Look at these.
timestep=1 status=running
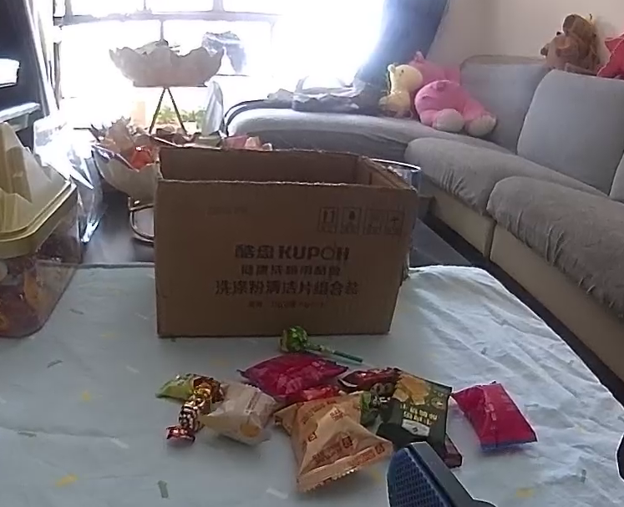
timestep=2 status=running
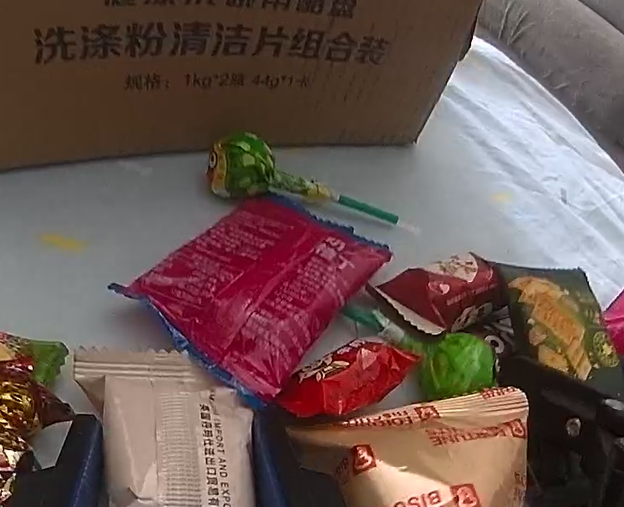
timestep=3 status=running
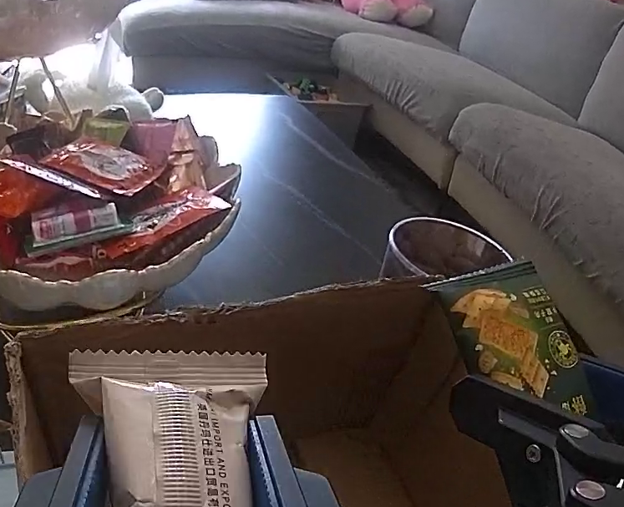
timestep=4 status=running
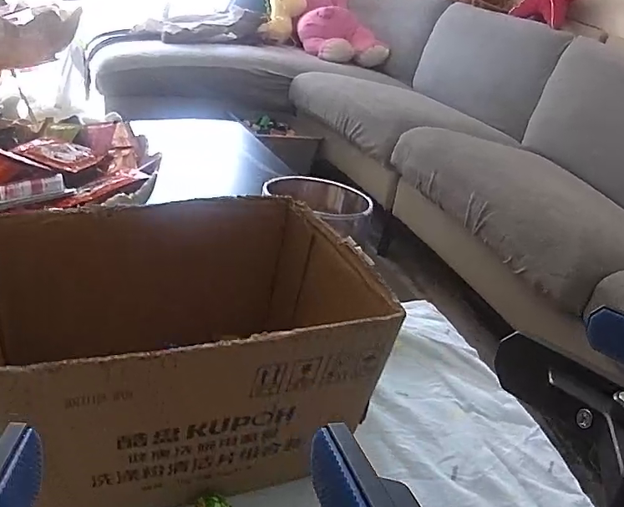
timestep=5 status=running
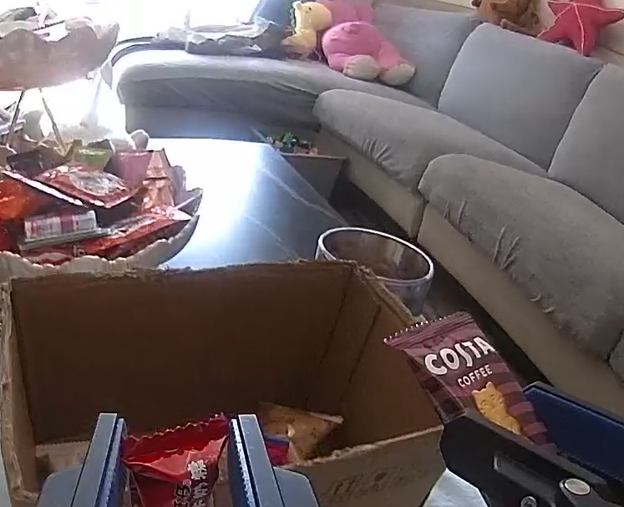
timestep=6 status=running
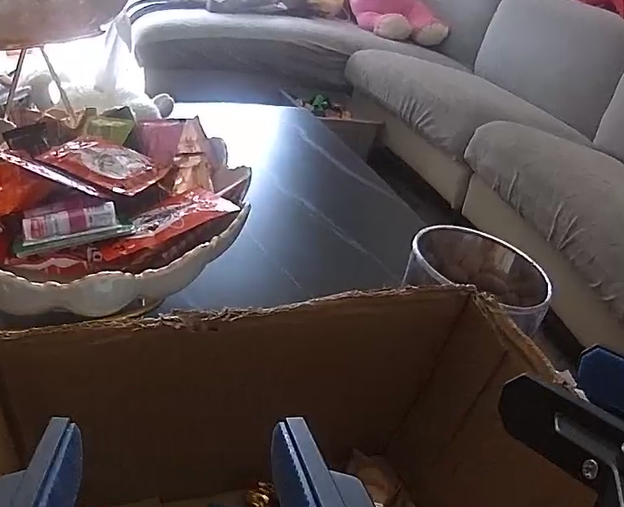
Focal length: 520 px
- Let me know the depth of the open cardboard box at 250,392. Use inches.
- 8.9 inches.
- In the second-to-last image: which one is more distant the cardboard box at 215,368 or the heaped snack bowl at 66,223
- The heaped snack bowl.
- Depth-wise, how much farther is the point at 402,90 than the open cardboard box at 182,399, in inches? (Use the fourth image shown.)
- 65.0 inches.
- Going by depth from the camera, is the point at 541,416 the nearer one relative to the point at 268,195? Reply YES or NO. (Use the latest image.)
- YES.
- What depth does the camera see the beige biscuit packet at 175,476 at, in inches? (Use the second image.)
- 3.5 inches.
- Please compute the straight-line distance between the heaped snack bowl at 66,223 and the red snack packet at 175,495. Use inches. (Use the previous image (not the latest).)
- 14.6 inches.
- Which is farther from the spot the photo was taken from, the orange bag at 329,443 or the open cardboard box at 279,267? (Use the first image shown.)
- The open cardboard box.
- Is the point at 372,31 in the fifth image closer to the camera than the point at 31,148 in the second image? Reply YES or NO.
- NO.
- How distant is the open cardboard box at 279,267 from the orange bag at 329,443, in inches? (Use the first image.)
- 7.2 inches.
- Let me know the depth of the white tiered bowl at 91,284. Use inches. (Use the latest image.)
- 10.6 inches.
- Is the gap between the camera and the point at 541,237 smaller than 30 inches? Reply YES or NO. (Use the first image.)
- NO.
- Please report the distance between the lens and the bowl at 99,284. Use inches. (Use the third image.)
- 11.8 inches.
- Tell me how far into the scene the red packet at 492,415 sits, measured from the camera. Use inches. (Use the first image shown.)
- 14.3 inches.
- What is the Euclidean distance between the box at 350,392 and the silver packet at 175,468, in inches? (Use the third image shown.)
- 9.2 inches.
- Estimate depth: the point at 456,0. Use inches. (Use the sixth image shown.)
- 80.8 inches.
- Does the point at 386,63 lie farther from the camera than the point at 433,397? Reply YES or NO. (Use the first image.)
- YES.
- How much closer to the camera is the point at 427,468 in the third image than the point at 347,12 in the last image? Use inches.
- 75.9 inches.
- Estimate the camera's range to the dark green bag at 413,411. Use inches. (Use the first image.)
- 14.2 inches.
